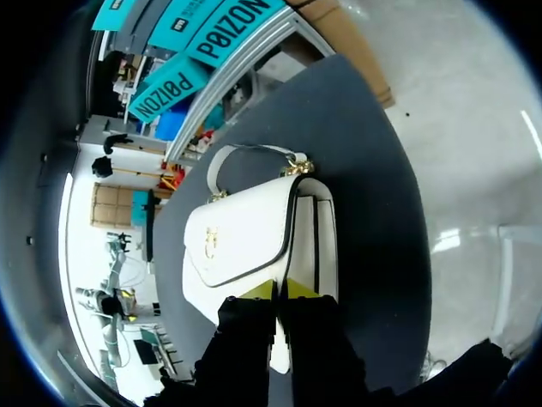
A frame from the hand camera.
What's the depth to the bag seen at (253, 238) in centimetres?
=> around 12.3 cm
Please report the distance between the lens and pixel (376, 194). Give it in centimetres.
=> around 11.7 cm
Straight-line distance, pixel (376, 194) to pixel (158, 323) in centimetres?
=> around 263.8 cm
Checking: how far is pixel (158, 323) from my camera right now in centimetres?
=> around 161.6 cm
the depth at pixel (235, 156) in centimetres?
=> around 26.8 cm
